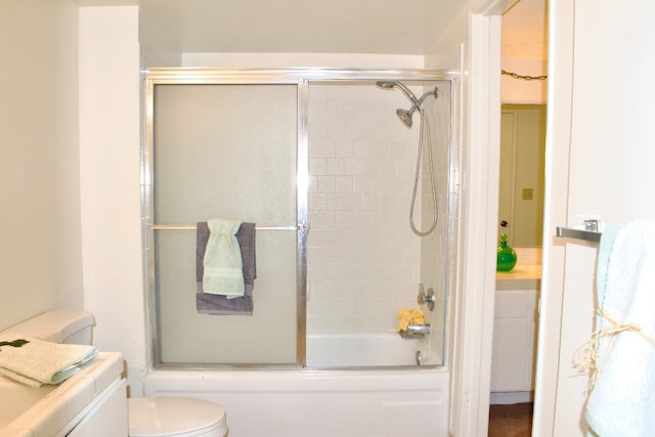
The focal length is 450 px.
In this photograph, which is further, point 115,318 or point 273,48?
point 273,48

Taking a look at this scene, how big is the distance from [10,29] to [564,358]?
2.18 m

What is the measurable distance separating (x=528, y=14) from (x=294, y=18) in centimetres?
132

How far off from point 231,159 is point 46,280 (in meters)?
1.02

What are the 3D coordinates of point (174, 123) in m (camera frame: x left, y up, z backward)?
(0.82, 0.51, -2.38)

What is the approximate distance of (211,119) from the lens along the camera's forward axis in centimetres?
237

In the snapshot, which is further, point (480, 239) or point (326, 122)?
point (326, 122)

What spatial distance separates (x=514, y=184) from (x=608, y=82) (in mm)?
2318

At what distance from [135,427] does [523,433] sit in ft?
7.17

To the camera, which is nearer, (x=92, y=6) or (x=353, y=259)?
(x=92, y=6)

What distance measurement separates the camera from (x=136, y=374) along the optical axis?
2307mm

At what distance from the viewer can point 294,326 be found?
2422 millimetres

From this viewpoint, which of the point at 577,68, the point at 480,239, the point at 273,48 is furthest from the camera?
the point at 273,48

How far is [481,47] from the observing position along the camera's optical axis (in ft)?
6.60

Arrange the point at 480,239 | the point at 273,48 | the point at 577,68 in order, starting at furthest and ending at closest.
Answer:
the point at 273,48 → the point at 480,239 → the point at 577,68

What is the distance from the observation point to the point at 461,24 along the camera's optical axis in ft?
7.30

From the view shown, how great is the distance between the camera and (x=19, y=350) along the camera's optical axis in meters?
1.31

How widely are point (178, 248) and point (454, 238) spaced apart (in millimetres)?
1462

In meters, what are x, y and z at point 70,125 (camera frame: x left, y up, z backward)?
(1.23, 0.45, -2.14)

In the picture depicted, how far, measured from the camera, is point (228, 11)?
7.52ft

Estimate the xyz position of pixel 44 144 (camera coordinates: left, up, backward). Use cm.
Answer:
(121, 32, -191)

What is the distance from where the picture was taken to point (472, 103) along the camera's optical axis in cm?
204

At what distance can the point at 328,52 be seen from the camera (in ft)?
9.97
